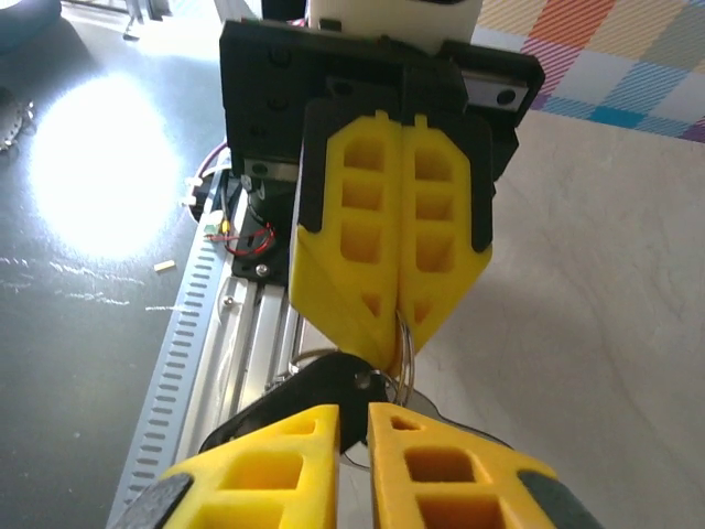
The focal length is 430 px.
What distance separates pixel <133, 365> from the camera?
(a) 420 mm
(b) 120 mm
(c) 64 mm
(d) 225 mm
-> a
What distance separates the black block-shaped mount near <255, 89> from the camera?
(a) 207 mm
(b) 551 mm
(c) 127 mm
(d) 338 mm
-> c
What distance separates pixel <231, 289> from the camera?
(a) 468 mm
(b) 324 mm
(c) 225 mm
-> a
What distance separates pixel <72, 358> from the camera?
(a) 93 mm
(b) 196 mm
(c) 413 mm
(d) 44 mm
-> c
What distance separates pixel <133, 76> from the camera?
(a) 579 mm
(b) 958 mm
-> a
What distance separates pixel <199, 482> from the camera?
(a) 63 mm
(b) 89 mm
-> a
